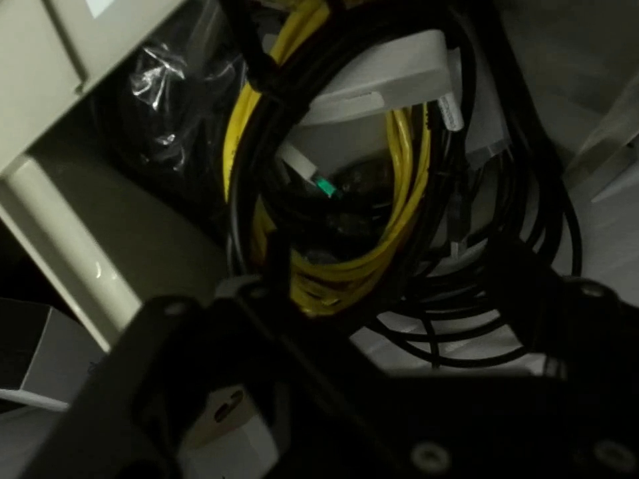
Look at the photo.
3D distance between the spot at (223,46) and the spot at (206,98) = 2.2 cm
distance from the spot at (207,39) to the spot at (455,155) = 12.1 cm
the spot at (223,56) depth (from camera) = 20.1 cm
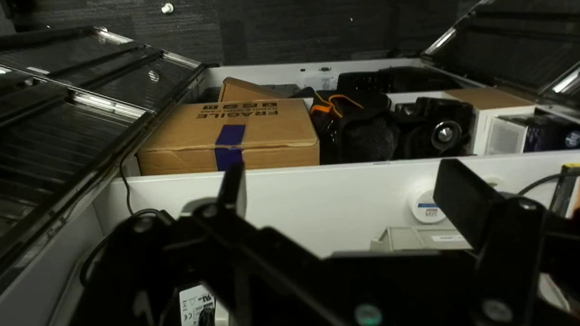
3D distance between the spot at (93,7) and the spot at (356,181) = 144.4 cm
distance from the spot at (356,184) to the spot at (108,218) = 39.9 cm
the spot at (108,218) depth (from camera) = 54.0 cm
